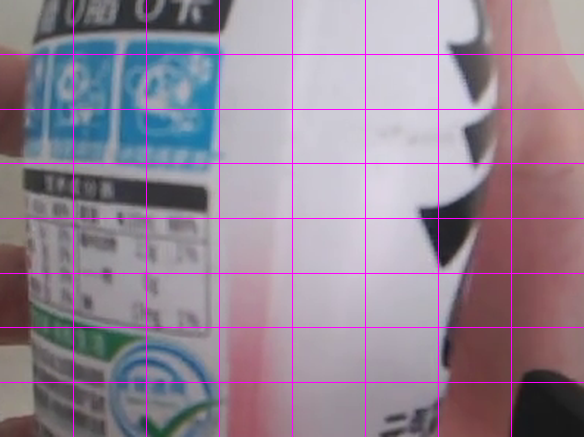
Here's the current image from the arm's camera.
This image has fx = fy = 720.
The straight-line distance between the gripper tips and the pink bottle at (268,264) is 5 centimetres.
